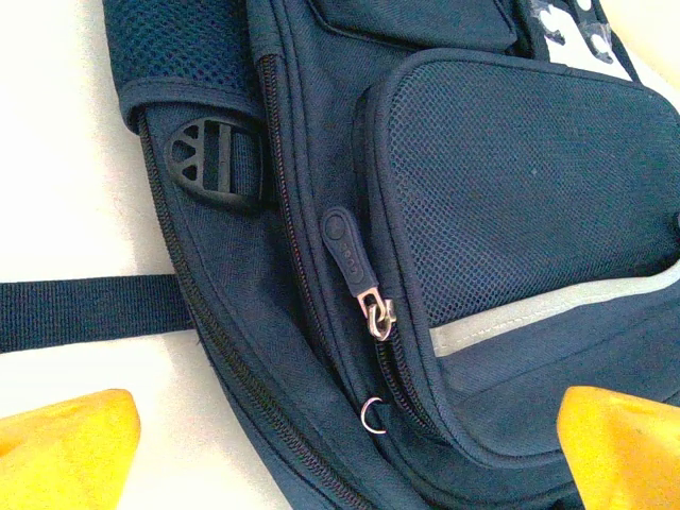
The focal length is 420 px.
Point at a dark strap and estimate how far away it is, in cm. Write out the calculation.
Location: (85, 311)
Edge pixels: (93, 279), (96, 340)
Apparent span = √((96 − 93)² + (340 − 279)²) = 61 px
True span ≈ 2.3 cm
Distance = focal length × true span ÷ apparent span = 420 × 2.3 ÷ 61 = 15.8 cm
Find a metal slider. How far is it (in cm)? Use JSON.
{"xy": [376, 317], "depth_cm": 13.2}
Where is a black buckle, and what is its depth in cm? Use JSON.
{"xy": [214, 159], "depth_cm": 14.8}
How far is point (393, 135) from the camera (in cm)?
14.0
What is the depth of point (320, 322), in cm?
14.1
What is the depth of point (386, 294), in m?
0.131
